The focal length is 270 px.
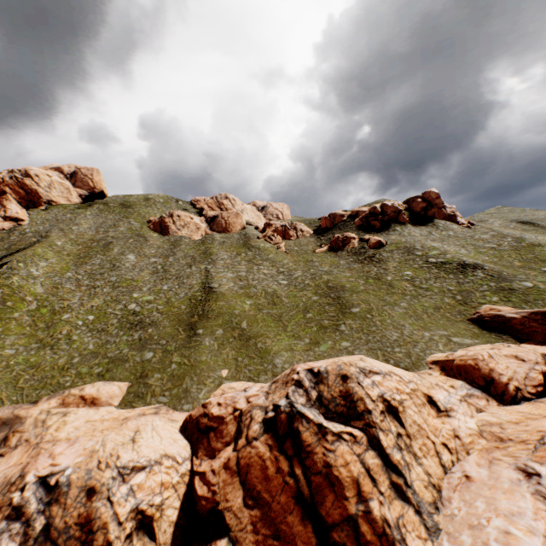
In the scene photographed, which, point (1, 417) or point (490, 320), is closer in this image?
point (1, 417)

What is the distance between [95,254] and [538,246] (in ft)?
273

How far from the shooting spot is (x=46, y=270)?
1897 inches

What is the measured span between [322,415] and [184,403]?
14.3m

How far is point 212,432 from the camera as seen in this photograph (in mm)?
19297

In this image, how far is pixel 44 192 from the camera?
73688mm

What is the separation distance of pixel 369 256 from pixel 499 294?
2045 centimetres

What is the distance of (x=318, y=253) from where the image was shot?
59156 millimetres

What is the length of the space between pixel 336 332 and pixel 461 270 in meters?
24.6

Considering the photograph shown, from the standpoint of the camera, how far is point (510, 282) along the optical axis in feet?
123

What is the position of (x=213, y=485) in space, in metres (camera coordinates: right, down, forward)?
(-3.57, 12.80, 16.42)

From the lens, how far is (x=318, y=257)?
57281 mm

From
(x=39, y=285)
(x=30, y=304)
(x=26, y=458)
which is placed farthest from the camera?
(x=39, y=285)

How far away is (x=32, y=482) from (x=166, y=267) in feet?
138

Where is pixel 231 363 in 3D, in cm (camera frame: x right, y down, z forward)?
(-461, 1011, 3039)

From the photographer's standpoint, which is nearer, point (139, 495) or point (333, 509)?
point (333, 509)

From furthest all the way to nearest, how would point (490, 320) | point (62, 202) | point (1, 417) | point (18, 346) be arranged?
point (62, 202) → point (18, 346) → point (490, 320) → point (1, 417)

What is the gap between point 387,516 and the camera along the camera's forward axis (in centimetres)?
1384

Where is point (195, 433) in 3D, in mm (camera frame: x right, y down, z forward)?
(-5594, 11652, 19781)

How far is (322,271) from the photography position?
5047 centimetres

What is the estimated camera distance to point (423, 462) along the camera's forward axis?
53.8ft

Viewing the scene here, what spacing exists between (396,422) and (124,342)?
33.0 m

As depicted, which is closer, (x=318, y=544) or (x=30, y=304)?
(x=318, y=544)
